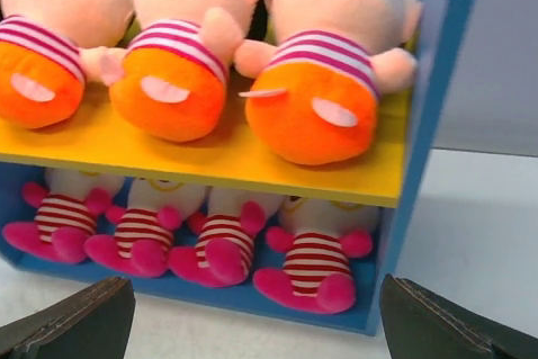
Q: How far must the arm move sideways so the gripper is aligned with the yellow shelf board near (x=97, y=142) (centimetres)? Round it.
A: Left: 13 cm.
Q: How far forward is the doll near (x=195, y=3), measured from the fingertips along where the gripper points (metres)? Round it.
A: About 0.24 m.
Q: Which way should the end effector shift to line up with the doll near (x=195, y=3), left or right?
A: Left.
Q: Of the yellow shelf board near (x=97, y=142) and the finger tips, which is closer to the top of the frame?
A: The yellow shelf board near (x=97, y=142).
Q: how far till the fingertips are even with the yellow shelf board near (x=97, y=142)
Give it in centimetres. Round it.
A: About 20 cm.
